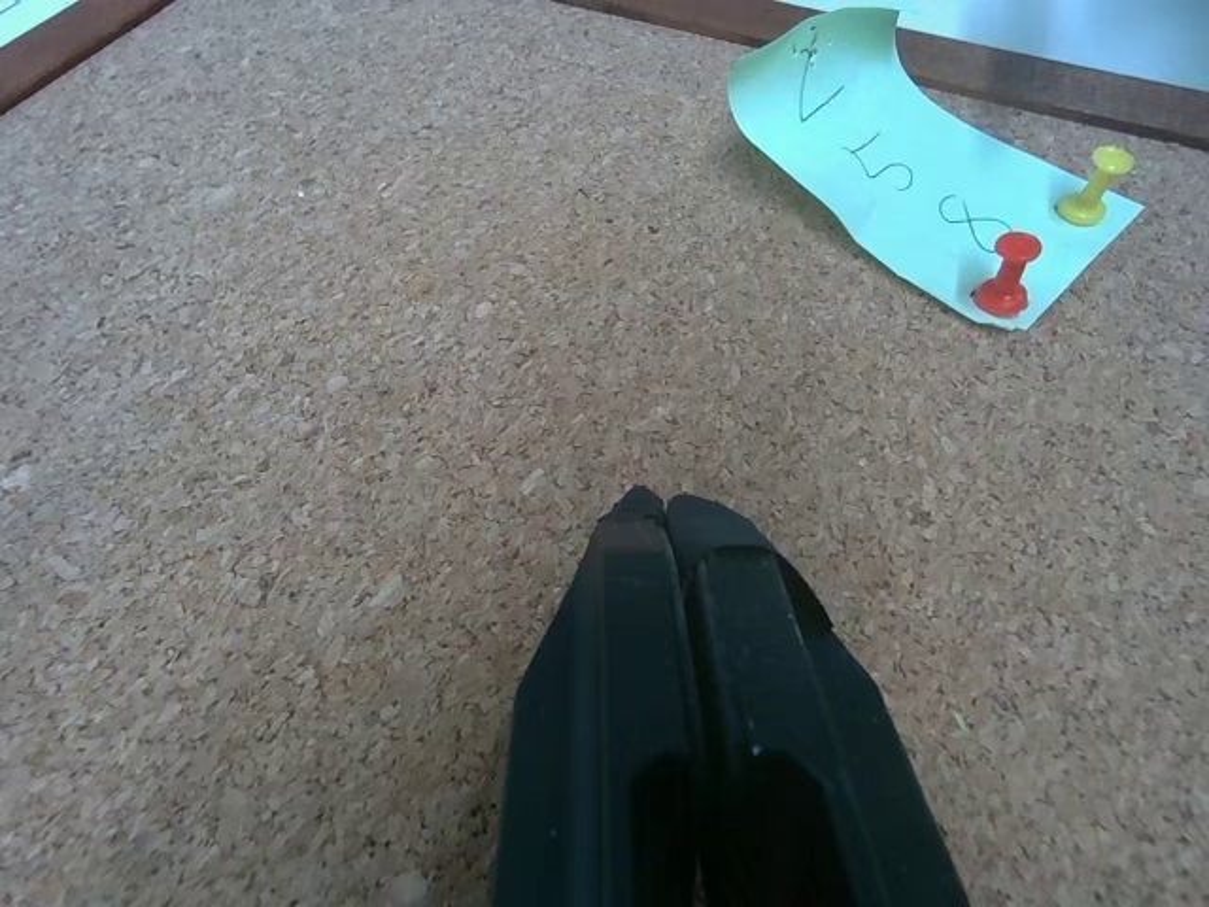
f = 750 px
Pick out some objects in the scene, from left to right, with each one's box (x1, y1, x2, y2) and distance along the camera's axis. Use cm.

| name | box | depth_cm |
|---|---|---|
| cork board | [0, 0, 172, 113] | 17.3 |
| cork board | [0, 0, 1209, 907] | 12.5 |
| cork board | [559, 0, 1209, 147] | 15.8 |
| green paper note | [729, 8, 1141, 329] | 14.8 |
| red push pin | [973, 231, 1043, 317] | 12.6 |
| yellow push pin | [1056, 145, 1135, 227] | 13.9 |

